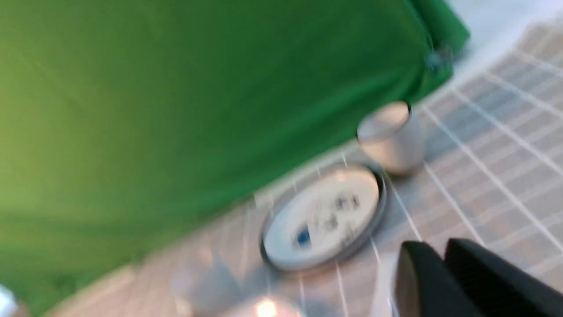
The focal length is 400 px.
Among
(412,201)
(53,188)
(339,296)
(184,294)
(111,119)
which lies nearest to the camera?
(339,296)

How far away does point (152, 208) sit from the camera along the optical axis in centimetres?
74.9

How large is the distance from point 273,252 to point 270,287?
46 millimetres

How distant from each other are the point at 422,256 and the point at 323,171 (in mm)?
554

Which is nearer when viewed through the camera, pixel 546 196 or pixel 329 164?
pixel 546 196

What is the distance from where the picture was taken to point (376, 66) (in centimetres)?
61.7

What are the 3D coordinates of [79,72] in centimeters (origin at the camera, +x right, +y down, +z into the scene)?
(-32.5, -14.5, 62.3)

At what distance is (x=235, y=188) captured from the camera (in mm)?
725

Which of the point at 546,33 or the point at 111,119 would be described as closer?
the point at 546,33

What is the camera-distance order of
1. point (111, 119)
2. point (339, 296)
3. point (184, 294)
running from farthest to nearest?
point (111, 119), point (184, 294), point (339, 296)

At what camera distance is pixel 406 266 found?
9.8 centimetres

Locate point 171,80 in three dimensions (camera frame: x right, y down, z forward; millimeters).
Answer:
(-185, -135, 629)

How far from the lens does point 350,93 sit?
0.638 metres

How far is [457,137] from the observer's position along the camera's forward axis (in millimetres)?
517

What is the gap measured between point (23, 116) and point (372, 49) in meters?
0.574

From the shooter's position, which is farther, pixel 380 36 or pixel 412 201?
pixel 380 36

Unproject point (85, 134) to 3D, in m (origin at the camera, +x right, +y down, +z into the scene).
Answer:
(-0.343, -0.054, 0.675)

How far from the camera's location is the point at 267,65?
2.025ft

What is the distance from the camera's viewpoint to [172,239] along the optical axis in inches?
30.72

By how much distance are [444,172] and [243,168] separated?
0.351 m

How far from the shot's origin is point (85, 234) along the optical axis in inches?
30.66

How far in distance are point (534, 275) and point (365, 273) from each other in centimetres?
15.9

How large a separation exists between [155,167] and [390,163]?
0.414 m
